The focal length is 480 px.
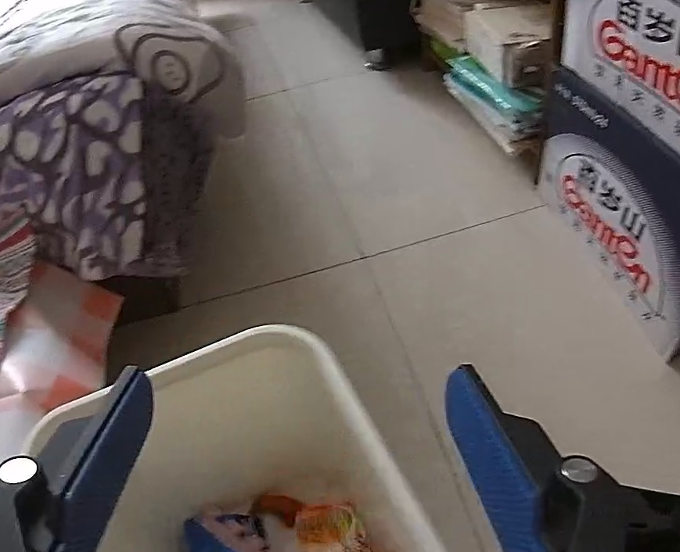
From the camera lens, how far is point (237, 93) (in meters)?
0.595

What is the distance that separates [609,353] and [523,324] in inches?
4.95

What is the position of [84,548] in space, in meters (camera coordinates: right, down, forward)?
(-0.044, 0.049, 0.066)

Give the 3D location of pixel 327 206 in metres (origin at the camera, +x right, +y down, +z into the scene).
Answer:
(-0.020, -0.116, 0.795)

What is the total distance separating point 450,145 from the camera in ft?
2.859

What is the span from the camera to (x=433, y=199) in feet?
2.554

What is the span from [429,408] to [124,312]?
437 mm

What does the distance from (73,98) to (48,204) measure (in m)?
0.116

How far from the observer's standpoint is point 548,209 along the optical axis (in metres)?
0.731

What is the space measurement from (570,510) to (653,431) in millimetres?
551

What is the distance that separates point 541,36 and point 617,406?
559mm

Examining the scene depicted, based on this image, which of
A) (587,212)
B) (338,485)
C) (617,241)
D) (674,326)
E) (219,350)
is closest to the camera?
(219,350)

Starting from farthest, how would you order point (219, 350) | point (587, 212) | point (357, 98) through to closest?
point (357, 98)
point (587, 212)
point (219, 350)

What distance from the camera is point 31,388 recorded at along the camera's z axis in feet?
0.990

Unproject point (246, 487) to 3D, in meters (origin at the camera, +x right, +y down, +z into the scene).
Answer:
(-0.088, 0.208, 0.435)

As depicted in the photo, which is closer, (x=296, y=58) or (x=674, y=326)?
(x=674, y=326)

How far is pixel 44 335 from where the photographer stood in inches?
14.48

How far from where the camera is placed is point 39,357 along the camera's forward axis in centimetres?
33.7

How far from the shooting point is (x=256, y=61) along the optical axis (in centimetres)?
124.2

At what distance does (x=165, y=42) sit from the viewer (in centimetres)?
50.2

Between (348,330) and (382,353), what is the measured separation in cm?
5.6

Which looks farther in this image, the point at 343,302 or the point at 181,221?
the point at 343,302
